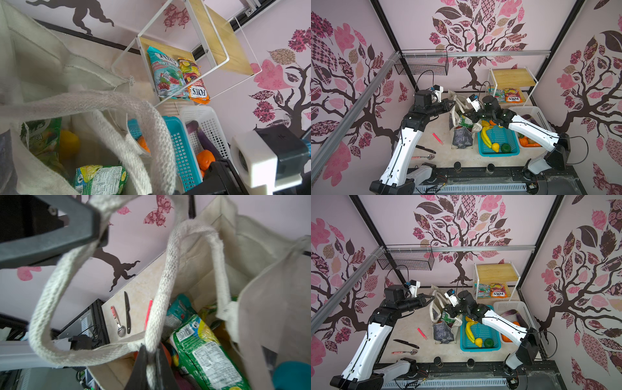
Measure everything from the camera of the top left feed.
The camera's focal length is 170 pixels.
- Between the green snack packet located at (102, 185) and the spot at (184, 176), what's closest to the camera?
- the green snack packet located at (102, 185)
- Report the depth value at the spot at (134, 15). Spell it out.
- sixty-four centimetres
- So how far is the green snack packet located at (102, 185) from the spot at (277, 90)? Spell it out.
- seventy-two centimetres
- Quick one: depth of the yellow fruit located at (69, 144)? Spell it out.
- thirty-seven centimetres
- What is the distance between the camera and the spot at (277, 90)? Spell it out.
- sixty-seven centimetres
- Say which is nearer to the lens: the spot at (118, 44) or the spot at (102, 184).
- the spot at (102, 184)
